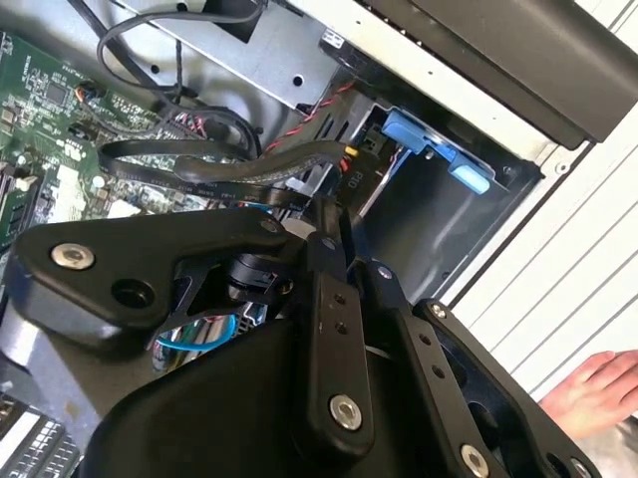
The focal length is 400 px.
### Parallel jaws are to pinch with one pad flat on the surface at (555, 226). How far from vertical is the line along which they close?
0 degrees

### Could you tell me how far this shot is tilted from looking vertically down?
26 degrees

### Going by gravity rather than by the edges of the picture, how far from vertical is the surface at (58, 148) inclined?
87 degrees

